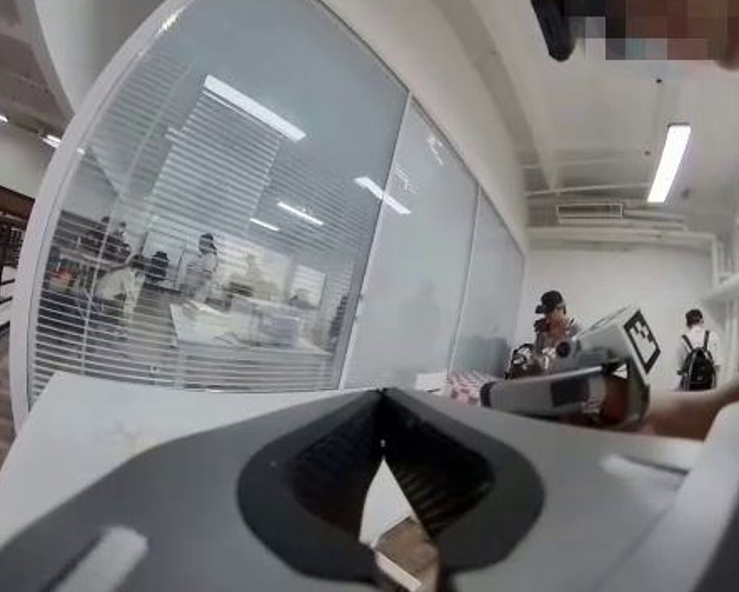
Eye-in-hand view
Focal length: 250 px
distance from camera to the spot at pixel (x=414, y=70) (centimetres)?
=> 113.7 centimetres
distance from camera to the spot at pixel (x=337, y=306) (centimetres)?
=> 103.4 centimetres
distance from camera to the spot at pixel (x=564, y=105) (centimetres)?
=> 173.0 centimetres
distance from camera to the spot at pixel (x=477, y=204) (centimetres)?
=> 192.6 centimetres
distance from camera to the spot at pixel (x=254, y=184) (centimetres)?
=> 72.7 centimetres
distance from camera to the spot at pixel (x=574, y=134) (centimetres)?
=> 199.8 centimetres
